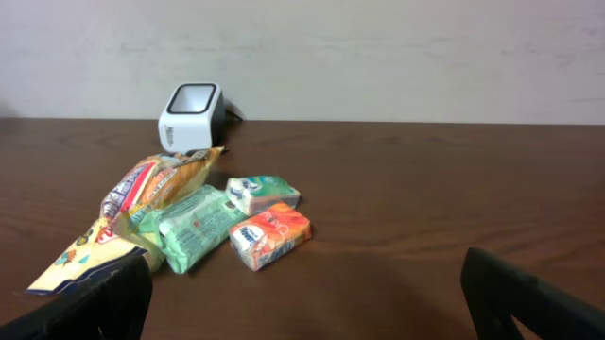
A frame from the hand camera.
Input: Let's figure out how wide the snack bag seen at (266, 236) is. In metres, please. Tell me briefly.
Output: Maybe 0.049 m.
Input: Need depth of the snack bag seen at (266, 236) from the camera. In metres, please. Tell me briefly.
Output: Somewhere near 0.296 m.
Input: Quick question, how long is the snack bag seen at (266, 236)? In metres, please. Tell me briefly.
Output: Somewhere around 0.075 m.
